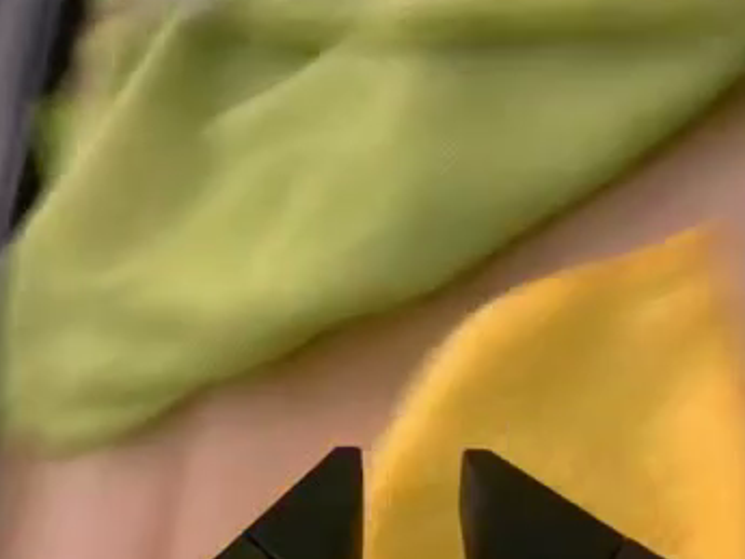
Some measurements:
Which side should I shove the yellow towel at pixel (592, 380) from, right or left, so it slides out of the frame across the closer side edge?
left
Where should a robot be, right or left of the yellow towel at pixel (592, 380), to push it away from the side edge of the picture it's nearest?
right
